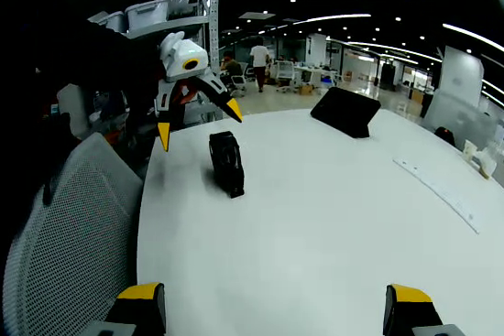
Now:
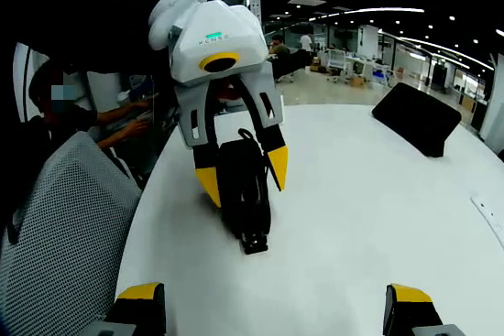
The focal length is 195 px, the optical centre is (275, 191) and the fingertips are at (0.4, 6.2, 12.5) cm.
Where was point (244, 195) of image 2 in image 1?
[229, 156]
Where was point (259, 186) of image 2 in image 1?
[236, 155]
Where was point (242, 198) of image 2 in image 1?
[228, 159]
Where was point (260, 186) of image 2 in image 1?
[237, 155]
